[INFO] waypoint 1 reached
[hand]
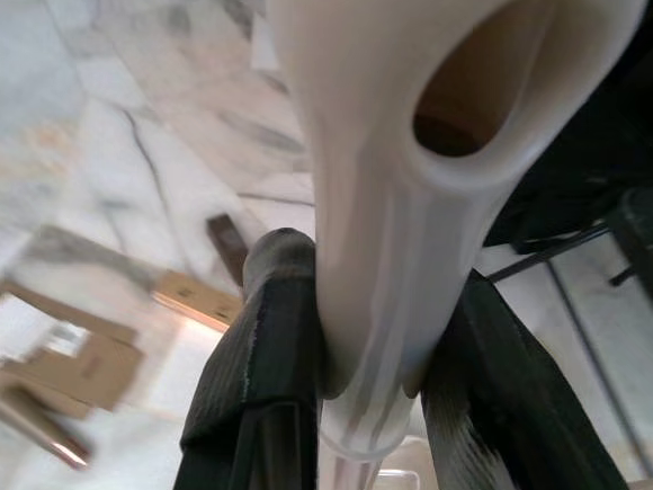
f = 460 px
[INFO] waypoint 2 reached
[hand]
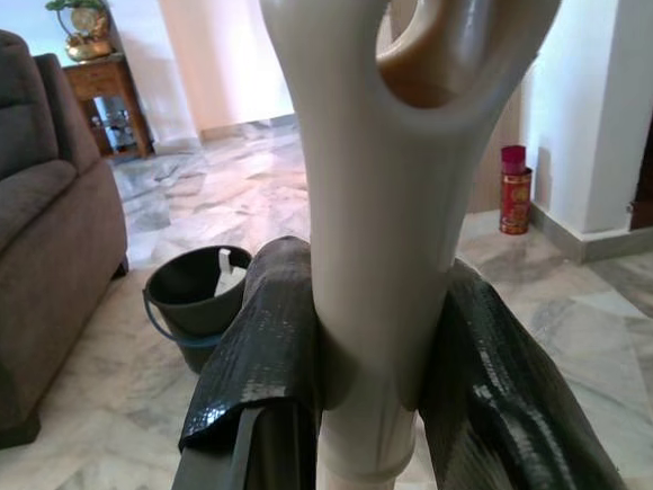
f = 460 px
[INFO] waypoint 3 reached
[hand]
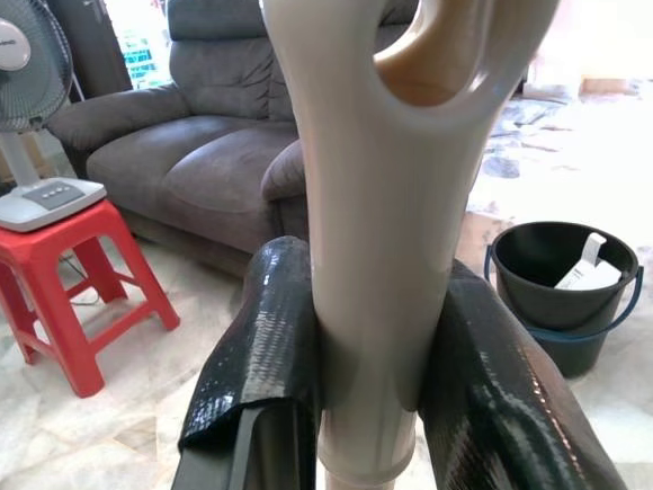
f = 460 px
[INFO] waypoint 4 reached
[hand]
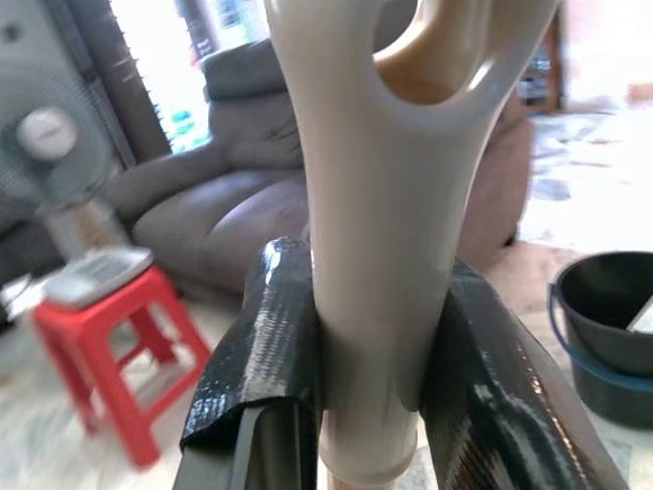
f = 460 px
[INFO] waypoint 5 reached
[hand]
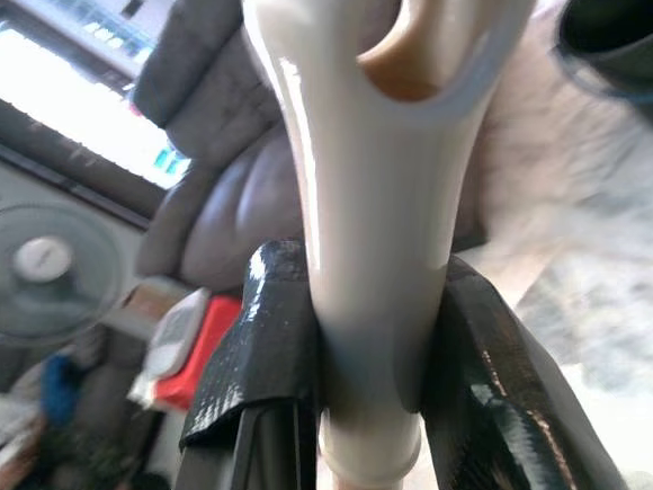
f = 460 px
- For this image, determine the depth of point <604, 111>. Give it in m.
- around 0.923 m
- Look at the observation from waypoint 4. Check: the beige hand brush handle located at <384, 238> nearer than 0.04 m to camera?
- no
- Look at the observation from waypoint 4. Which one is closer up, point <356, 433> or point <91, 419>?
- point <356, 433>
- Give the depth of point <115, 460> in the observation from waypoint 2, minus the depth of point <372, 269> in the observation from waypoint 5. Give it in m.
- 0.934 m
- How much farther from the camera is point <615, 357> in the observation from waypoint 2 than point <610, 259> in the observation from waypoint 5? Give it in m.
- 0.235 m
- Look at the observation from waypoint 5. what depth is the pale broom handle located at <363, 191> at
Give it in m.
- around 0.058 m
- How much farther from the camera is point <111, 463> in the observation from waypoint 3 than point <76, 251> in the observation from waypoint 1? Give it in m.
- 0.155 m
